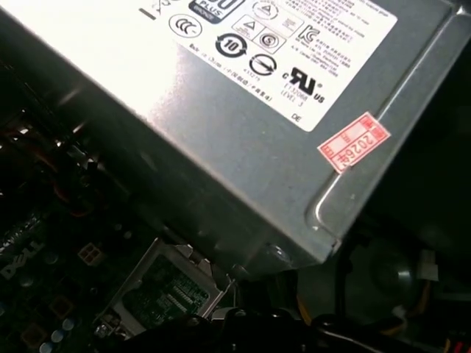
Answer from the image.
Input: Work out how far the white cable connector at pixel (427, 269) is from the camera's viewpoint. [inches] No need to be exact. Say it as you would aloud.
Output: seven inches
